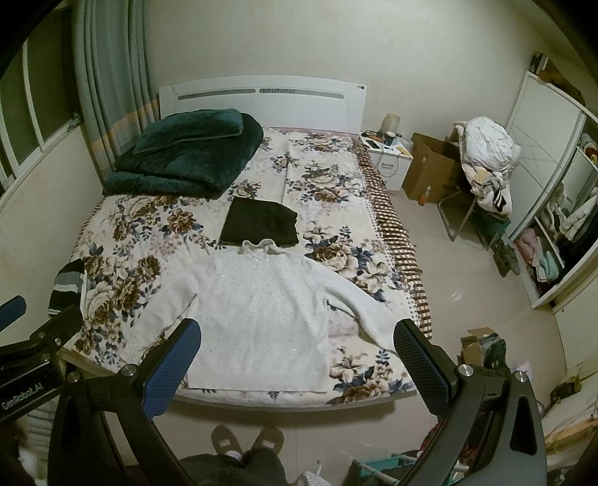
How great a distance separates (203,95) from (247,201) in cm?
129.3

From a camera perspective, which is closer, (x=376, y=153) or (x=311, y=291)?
(x=311, y=291)

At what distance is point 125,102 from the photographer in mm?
1079

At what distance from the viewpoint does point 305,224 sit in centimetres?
100.1

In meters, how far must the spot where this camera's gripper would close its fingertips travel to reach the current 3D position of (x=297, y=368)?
0.603

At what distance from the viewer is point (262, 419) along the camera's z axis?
2.815ft

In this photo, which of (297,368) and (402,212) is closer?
(297,368)

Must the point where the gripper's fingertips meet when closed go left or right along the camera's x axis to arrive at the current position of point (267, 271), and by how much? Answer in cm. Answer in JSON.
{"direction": "left", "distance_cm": 10.6}

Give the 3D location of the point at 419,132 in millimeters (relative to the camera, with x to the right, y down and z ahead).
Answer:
(1188, -1178, 1774)

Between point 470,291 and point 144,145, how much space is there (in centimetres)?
245.4

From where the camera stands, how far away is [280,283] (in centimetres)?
80.7

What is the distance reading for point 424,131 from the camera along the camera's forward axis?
1765 millimetres

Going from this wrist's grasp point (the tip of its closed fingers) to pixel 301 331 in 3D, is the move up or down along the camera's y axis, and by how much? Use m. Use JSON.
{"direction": "down", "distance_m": 0.209}

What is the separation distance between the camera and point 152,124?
111.2cm

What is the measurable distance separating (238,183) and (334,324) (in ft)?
2.780

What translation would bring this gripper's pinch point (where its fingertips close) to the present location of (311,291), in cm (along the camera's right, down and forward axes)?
(5.3, 9.5, 66.4)

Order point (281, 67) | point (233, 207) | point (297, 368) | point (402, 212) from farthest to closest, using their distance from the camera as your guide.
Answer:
point (402, 212), point (281, 67), point (233, 207), point (297, 368)

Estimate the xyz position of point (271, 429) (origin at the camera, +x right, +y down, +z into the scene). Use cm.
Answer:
(-11.6, 80.7, 82.8)

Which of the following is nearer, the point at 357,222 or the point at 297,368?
the point at 297,368

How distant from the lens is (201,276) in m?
0.794

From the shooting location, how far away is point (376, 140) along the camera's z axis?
1739 millimetres

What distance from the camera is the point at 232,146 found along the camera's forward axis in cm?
113.1

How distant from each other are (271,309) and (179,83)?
1931 millimetres

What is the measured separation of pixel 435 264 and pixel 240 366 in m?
1.562

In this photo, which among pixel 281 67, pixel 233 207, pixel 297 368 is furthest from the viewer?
pixel 281 67

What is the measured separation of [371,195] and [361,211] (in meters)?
0.163

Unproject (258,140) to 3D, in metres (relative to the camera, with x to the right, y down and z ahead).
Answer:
(-0.242, -0.724, 1.334)
